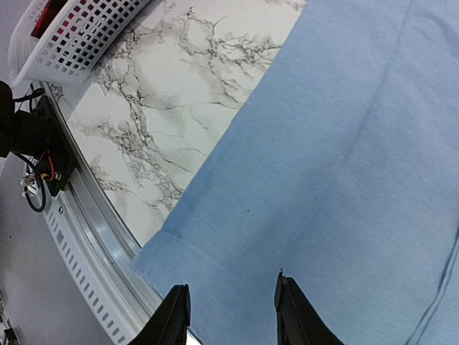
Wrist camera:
If only the right half of the picture were blacked out, would the white basket seen at (x=80, y=34) be mostly blacked out too? -> no
Which half of the photo could you skip when looking for the part of the white basket seen at (x=80, y=34), left or right? -> right
